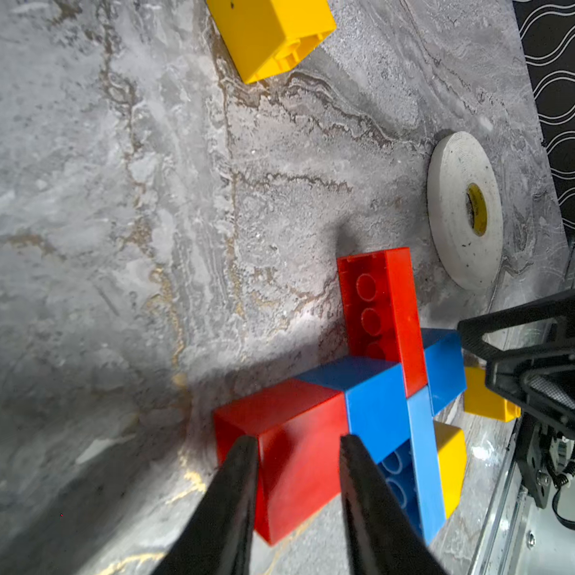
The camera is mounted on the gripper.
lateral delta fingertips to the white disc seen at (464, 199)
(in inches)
My estimate is 5.1in to the right.
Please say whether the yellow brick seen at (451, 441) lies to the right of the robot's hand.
Yes.
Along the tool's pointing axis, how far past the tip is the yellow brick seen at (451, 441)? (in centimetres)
5.1cm from the fingertips.
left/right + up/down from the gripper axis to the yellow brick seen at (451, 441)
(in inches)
It's 3.1in to the right and 2.4in down in the gripper's frame.
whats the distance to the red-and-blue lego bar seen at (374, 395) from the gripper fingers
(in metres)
Something like 0.047m.
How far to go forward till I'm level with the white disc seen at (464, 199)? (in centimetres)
18.9cm or so.
